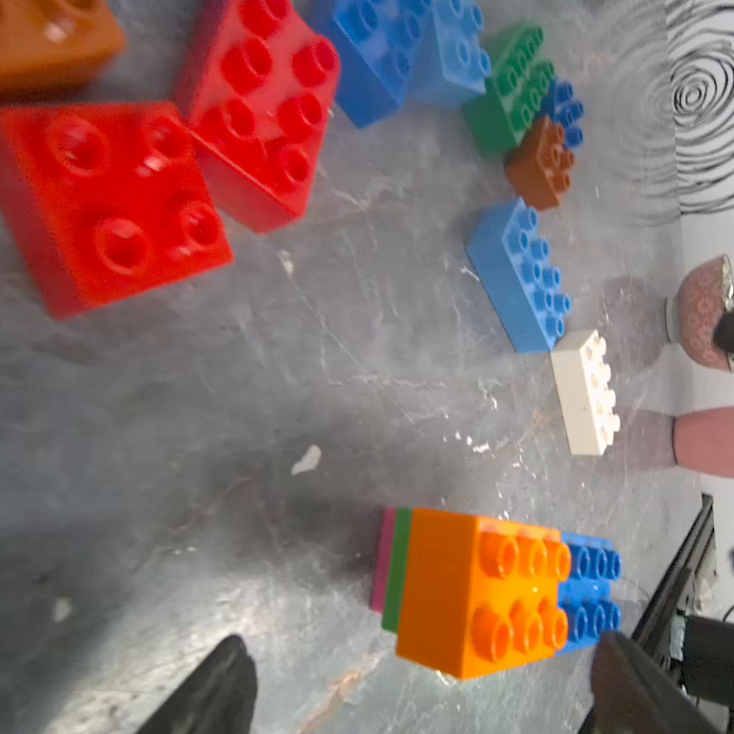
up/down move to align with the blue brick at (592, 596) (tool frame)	down: 2.0 inches
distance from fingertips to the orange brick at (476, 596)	0.7 inches
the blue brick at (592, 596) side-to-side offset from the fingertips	right: 2.3 inches
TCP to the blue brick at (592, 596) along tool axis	2.1 inches
